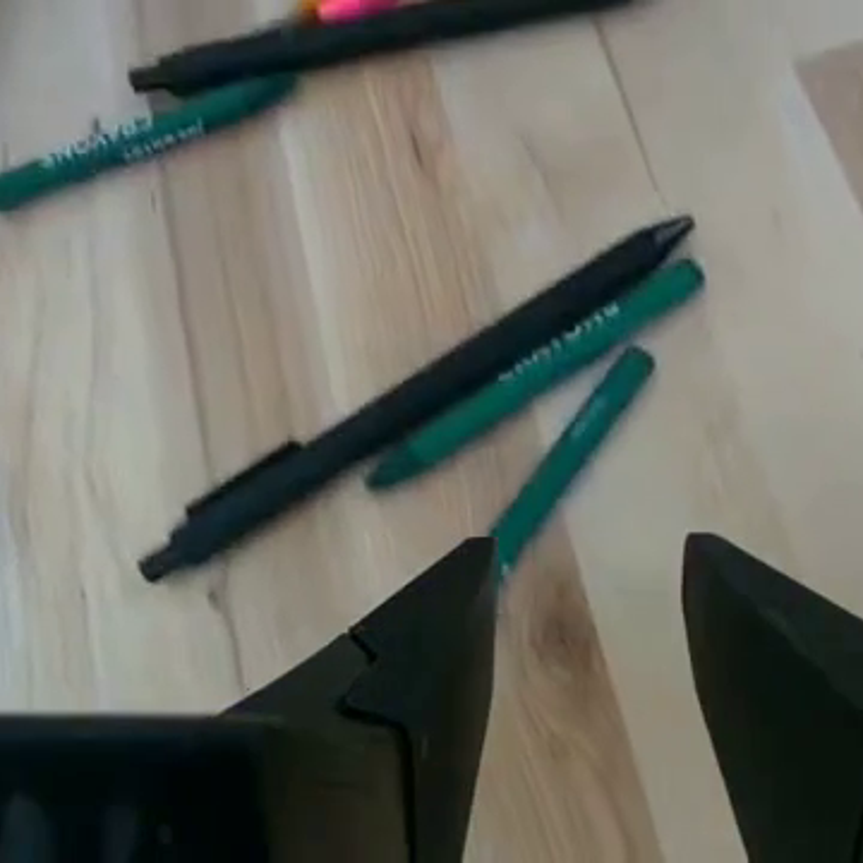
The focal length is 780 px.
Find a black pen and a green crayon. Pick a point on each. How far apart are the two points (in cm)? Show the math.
Black pen: pixel (291, 475), depth ≈ 16.9 cm
Green crayon: pixel (674, 284), depth ≈ 17.5 cm
Gap across the image ≈ 9.5 cm
Depth gap = 17.5 - 16.9 = 0.6 cm
Distance = sqrt(gap across the image^2 + depth gap^2) = sqrt(9.5^2 + 0.6^2) = 9.5 cm
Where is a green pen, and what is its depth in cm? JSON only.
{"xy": [147, 135], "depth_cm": 20.3}
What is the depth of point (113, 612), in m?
0.17
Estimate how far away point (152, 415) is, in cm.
18.4
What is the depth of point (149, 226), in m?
0.20
